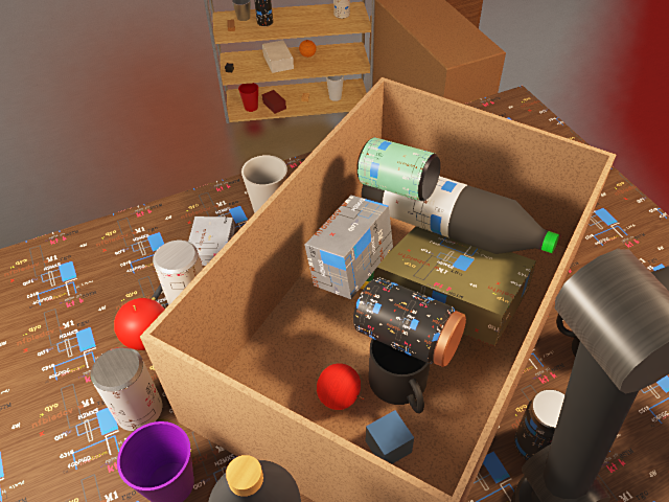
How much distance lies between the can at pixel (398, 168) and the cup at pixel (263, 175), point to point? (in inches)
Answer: 12.3 in
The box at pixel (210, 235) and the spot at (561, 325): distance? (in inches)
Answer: 23.5 in
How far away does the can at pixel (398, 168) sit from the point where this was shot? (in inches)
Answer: 37.1 in
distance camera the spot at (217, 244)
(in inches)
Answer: 43.6 in
